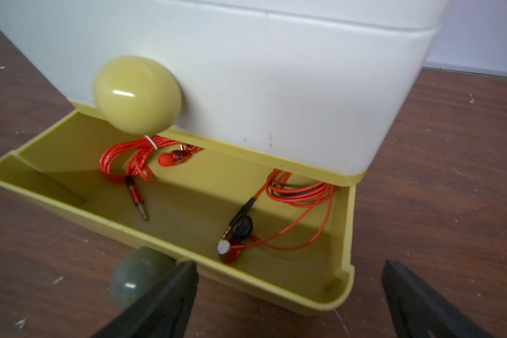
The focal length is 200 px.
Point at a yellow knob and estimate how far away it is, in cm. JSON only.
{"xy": [135, 87], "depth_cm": 7.8}
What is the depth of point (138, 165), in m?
0.175
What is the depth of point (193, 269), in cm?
9.0
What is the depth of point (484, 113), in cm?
25.1
